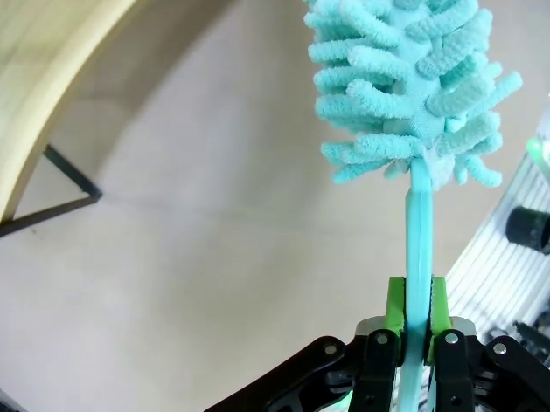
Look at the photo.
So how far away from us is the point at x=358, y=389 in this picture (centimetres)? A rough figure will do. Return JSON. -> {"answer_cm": 8}
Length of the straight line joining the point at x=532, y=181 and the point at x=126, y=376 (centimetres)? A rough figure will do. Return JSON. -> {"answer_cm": 75}
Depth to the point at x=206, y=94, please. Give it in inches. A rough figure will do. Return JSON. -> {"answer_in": 11}
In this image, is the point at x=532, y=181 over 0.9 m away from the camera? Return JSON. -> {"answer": false}
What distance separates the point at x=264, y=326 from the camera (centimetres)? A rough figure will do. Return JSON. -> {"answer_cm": 32}
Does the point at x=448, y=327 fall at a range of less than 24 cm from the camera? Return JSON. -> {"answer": true}
